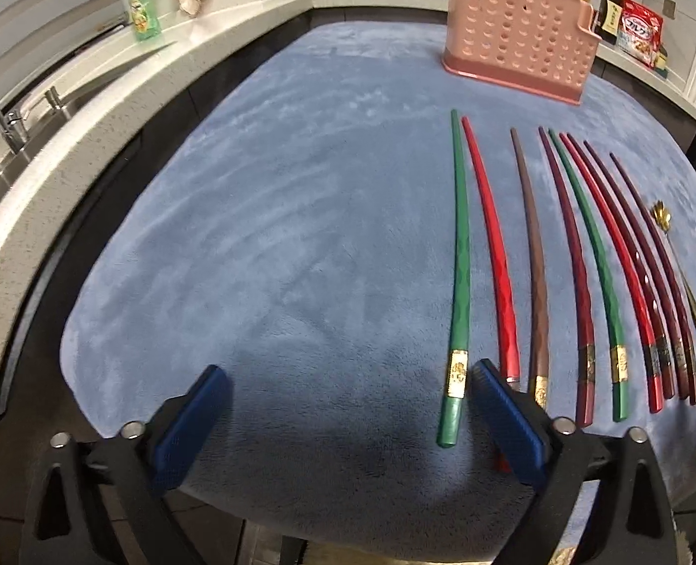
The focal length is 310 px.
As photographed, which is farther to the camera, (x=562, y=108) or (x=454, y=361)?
(x=562, y=108)

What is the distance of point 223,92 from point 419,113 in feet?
0.979

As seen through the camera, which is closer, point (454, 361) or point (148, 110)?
point (454, 361)

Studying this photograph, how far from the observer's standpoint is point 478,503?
0.089 metres

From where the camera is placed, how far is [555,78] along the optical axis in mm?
229

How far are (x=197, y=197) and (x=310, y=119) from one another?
0.108 meters

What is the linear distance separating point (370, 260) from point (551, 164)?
0.168m

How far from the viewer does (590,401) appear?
99 millimetres

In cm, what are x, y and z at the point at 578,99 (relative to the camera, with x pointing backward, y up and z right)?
(-24.4, 22.6, 28.9)

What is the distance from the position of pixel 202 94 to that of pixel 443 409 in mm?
419

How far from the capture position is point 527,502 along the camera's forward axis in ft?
0.280

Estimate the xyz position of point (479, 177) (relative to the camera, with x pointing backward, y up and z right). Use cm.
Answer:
(-17.2, 6.6, 8.4)

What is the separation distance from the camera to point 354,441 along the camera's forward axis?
10.7cm

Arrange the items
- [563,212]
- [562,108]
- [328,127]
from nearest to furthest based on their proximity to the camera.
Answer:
[563,212]
[328,127]
[562,108]

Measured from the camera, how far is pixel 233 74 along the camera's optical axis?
0.348 metres

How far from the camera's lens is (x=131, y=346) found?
0.130m

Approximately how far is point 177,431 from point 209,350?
61 mm

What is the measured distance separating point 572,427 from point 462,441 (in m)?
0.050

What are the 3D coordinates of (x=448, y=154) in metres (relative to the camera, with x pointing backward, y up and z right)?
(-0.186, 0.087, 0.069)

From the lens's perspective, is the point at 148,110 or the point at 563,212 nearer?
the point at 563,212

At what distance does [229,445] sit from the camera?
0.107m

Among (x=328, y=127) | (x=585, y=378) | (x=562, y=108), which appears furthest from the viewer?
(x=562, y=108)

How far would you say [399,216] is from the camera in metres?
0.160
